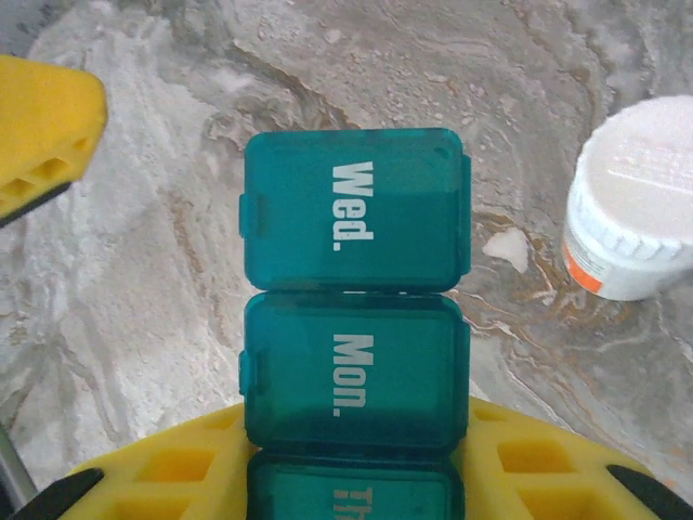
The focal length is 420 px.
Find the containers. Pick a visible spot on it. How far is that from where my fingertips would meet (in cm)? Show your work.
Where the fingertips would meet: pixel (352, 420), depth ≈ 9.3 cm
Containers: pixel (356, 212), depth ≈ 7.3 cm
Forward = object depth − fingertip depth = 7.3 − 9.3 = -2.0 cm
Right of the fingertips ≈ 0.0 cm
Down from the fingertips ≈ -4.4 cm
Straight-line distance = √(forward² + right² + down²) = √((-2.0)² + 0.0² + (-4.4)²) = 4.8 cm
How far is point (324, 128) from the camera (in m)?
0.26
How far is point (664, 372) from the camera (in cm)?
16.2
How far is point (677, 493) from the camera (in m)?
0.15
